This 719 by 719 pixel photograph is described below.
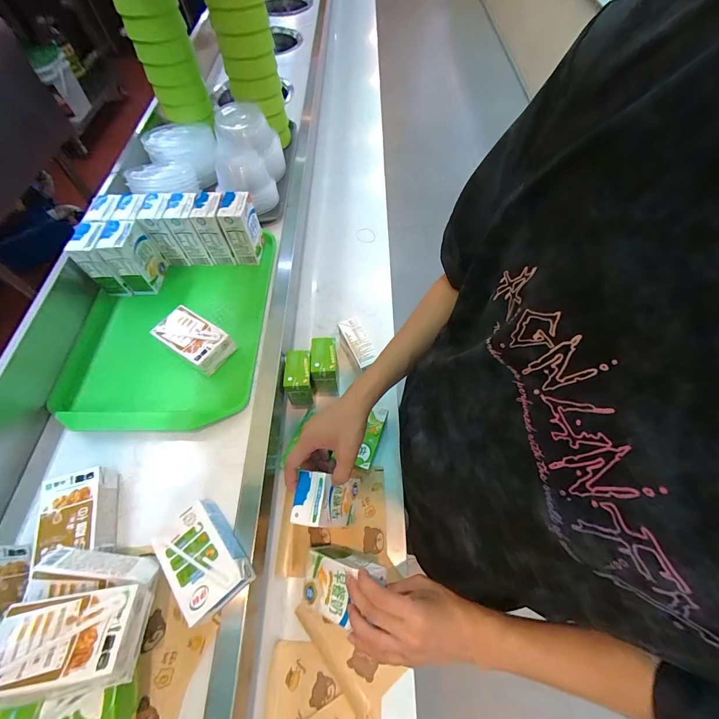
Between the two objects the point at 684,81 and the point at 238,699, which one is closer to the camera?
the point at 684,81

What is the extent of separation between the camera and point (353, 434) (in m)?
0.402

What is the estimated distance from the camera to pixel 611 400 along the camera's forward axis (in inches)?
7.31

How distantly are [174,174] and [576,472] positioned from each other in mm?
772

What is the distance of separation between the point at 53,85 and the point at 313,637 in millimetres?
2763

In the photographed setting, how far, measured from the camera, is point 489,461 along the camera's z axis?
26.3 cm

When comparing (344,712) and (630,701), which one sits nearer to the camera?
(630,701)

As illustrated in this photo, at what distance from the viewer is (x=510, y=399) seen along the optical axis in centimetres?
25.2

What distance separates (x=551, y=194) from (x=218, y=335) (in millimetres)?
447

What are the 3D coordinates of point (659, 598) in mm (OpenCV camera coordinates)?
(152, 121, 167)

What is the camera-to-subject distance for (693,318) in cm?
15.0

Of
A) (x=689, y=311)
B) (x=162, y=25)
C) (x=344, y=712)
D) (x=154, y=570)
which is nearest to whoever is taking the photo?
(x=689, y=311)

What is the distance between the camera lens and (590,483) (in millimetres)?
191

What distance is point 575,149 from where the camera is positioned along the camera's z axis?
0.643 feet

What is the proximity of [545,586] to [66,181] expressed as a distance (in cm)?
225.7

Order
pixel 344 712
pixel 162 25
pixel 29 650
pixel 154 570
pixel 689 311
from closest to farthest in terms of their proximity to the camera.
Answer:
pixel 689 311
pixel 29 650
pixel 154 570
pixel 344 712
pixel 162 25

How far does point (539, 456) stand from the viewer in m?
0.223

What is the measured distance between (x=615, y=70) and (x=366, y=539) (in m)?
0.559

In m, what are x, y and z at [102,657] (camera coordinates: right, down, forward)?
(-0.211, 0.245, 0.272)

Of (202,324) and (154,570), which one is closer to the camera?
(154,570)

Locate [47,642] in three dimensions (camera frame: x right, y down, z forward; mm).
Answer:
(-260, 236, 276)

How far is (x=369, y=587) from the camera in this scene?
35.9 cm

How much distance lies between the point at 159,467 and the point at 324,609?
0.288m
